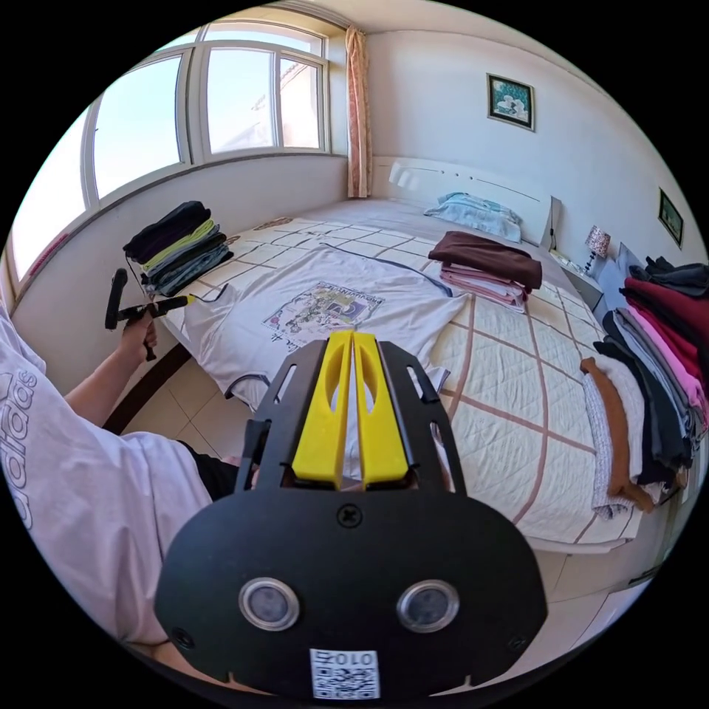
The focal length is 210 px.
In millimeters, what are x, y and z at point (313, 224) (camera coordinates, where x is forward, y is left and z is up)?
(1055, 247, 817)

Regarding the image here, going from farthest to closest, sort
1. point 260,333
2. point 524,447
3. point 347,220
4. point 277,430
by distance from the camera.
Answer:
point 347,220, point 260,333, point 524,447, point 277,430

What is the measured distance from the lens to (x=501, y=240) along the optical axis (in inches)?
43.55

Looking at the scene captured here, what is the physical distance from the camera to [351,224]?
3.451 ft

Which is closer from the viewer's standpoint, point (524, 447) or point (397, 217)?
point (524, 447)

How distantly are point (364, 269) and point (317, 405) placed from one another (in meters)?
0.621

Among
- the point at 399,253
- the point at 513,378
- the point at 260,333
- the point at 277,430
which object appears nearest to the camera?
the point at 277,430

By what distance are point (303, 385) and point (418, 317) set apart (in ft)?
1.346

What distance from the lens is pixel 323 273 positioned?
0.596m

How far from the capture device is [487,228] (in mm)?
1216

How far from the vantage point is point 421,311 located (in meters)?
0.459

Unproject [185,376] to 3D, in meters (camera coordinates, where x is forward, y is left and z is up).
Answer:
(1.127, 1.158, -0.089)

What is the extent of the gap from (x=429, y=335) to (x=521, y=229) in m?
1.868

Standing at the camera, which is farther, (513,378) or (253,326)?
(253,326)

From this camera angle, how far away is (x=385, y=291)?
516mm

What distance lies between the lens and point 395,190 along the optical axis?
1717 mm

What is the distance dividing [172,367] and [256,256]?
1049 millimetres

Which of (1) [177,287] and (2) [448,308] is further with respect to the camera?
(1) [177,287]

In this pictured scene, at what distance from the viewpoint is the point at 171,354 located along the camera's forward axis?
1.086 meters

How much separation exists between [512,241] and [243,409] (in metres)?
2.132

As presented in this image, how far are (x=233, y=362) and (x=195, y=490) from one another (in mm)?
283

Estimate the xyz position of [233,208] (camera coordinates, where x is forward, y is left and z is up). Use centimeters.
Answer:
(95.9, 77.5, 97.8)

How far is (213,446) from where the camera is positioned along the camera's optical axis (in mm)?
850
